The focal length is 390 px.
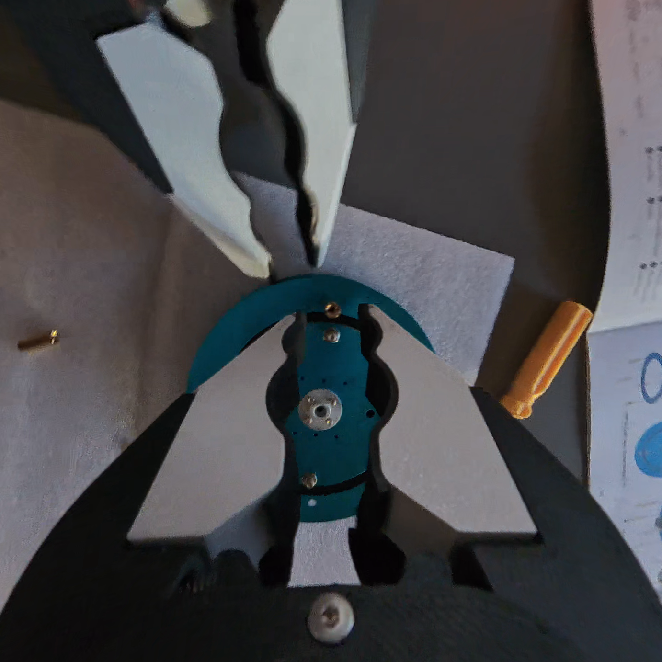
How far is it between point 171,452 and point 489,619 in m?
0.062

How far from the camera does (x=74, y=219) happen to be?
18.0 centimetres

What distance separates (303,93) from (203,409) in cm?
10.3

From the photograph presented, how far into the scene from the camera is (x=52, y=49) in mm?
96

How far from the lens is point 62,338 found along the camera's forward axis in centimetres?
18.6

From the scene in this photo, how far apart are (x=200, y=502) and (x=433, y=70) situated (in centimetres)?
21.0

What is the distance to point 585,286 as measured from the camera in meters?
0.215

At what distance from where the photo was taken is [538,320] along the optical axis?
0.707ft

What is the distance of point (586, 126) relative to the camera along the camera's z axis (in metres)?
0.202

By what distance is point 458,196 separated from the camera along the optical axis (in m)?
0.200

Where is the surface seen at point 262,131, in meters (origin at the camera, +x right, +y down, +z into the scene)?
(-0.031, -0.092, 0.185)

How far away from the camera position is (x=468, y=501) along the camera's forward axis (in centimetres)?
6.7

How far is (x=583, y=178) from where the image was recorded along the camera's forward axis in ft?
0.676

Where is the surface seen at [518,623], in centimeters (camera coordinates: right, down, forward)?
(2.4, 3.8, 4.7)

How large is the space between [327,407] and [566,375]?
0.149 meters

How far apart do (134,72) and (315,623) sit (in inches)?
5.08

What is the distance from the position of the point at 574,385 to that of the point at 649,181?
0.369 feet

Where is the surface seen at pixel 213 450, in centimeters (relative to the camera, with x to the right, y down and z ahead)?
(-2.4, 2.5, 7.9)
